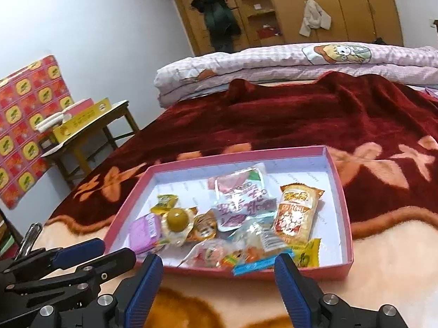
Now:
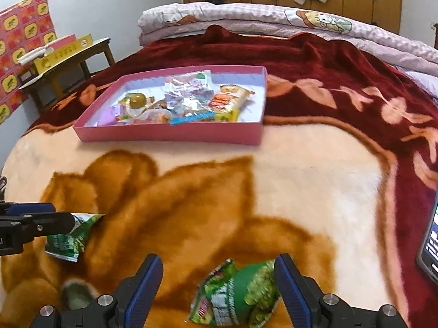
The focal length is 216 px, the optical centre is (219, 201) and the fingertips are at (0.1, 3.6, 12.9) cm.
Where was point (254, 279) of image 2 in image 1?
out of view
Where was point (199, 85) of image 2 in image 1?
[256, 192]
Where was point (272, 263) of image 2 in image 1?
out of view
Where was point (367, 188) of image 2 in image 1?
out of view
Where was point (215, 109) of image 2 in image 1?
[287, 236]
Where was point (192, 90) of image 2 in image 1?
[248, 201]
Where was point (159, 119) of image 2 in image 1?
[215, 260]
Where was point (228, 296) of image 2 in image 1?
out of view
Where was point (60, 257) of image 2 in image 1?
out of view
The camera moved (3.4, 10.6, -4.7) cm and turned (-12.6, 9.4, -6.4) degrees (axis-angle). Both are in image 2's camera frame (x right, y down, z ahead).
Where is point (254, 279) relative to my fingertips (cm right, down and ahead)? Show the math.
Same point in image 1: out of view, so can't triangulate
Depth ≈ 12.4 cm
Right of the camera ≈ 2.1 cm
Down from the camera ≈ 4.7 cm
From the fingertips = (right, down, depth) − fingertips = (2.1, 4.7, 12.4) − (0.1, 3.6, 12.9) = (2.0, 1.1, -0.5) cm
Between the fingers? maybe
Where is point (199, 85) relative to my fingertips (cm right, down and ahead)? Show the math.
Same point in image 1: (256, 192)
Lens distortion: too large to triangulate
Depth ≈ 27.1 cm
Right of the camera ≈ -2.8 cm
Down from the camera ≈ -16.3 cm
From the fingertips = (right, down, depth) − fingertips = (-2.8, -16.3, 27.1) − (0.1, 3.6, 12.9) = (-2.9, -19.9, 14.2) cm
Between the fingers? no
